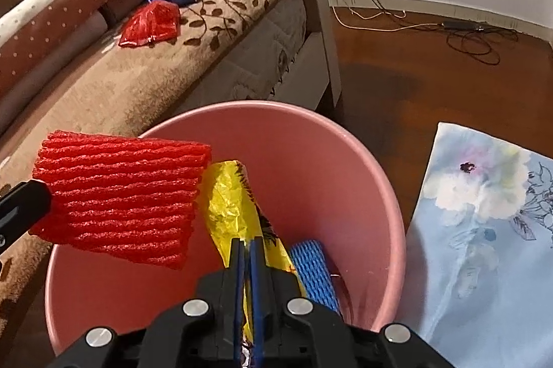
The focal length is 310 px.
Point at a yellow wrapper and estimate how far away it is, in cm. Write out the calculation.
Position in the image: (228, 208)
Edge pixels: (212, 239), (262, 214)
Apparent span = sqrt((262 - 212)^2 + (239 - 214)^2) = 56 px
Real span: about 2.6 cm
Depth = focal length * real span / apparent span = 310 * 2.6 / 56 = 14.4 cm
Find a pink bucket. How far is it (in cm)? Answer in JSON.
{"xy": [315, 180], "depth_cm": 21.6}
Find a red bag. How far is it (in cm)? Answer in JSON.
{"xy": [155, 21], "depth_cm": 40.3}
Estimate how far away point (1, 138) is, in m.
0.383
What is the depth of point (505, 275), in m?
0.124
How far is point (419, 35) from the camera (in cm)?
110.6
